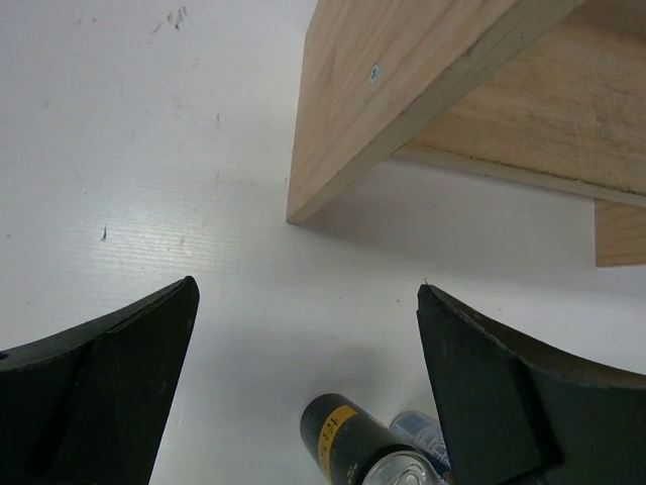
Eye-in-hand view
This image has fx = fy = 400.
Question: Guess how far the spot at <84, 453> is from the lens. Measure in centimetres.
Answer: 8.0 cm.

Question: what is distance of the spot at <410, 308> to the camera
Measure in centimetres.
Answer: 40.2 cm.

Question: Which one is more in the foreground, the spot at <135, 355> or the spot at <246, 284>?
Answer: The spot at <135, 355>.

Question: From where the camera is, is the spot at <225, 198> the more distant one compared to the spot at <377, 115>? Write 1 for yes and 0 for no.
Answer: 1

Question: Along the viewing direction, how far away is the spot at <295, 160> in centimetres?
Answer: 36.8 cm.

